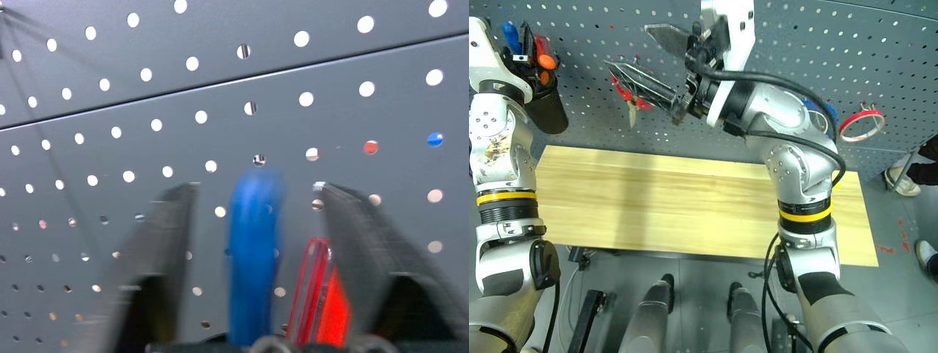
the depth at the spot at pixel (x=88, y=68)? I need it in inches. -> 6.3 inches
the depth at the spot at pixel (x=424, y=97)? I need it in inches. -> 4.8 inches
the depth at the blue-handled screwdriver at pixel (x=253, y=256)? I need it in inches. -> 3.8 inches
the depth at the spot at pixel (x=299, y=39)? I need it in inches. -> 5.1 inches
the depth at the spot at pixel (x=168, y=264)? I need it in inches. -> 2.6 inches
